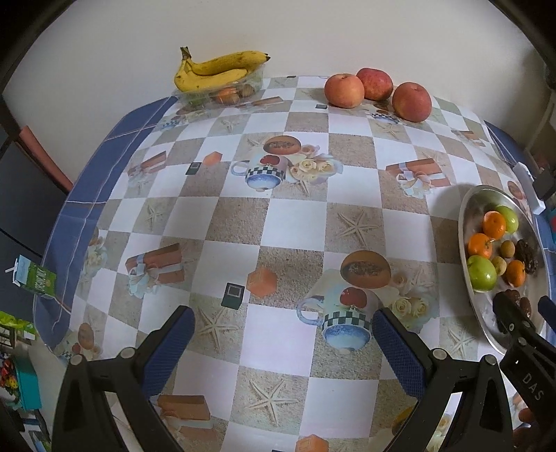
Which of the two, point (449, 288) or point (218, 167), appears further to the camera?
point (218, 167)

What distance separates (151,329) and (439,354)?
0.25 meters

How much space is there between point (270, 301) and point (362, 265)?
0.10 metres

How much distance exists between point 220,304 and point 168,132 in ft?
1.18

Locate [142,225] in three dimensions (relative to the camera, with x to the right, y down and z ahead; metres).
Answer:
(-0.196, -0.027, 0.254)

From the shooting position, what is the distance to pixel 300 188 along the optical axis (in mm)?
246

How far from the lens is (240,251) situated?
0.22m

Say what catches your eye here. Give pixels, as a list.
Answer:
- green carton (35,278)

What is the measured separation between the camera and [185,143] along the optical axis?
0.31 m

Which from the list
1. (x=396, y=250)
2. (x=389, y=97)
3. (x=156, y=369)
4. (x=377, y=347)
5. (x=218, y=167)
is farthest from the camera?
(x=389, y=97)

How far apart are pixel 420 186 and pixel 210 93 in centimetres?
40.3

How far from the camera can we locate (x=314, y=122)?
0.29 metres

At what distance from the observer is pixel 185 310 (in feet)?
0.32

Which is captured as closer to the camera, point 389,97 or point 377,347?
point 377,347

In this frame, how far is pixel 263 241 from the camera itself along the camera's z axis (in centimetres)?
22.3

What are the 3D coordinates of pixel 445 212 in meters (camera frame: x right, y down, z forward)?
(0.209, -0.040, 0.211)

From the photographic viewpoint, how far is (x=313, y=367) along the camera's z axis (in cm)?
16.7

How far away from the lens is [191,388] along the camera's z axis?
0.540ft
